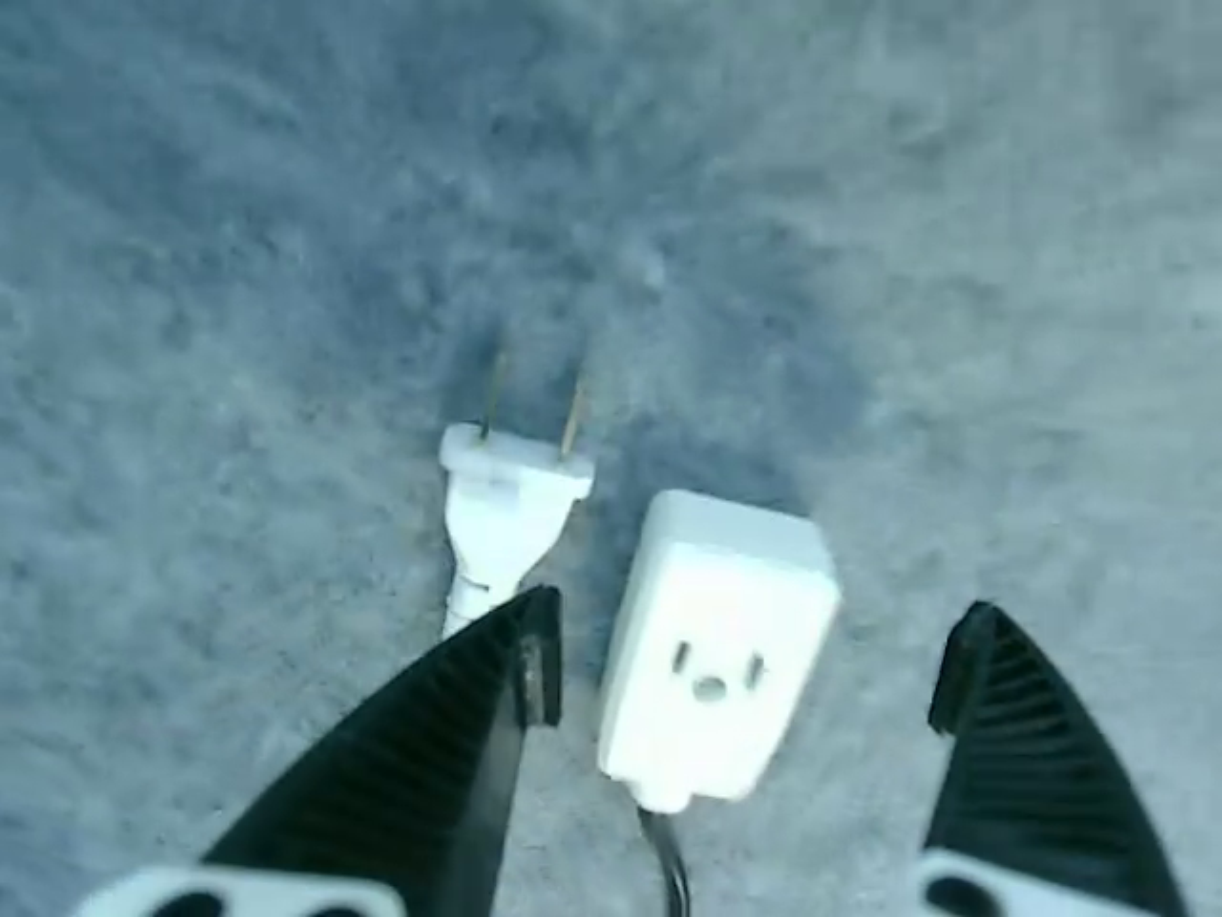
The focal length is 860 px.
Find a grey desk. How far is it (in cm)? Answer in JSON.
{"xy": [995, 232], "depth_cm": 13.3}
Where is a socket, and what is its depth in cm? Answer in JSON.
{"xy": [716, 640], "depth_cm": 13.1}
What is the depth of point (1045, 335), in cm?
13.8
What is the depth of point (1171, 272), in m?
0.136
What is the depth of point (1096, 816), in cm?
8.3
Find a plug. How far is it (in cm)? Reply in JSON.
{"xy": [508, 512], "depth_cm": 13.3}
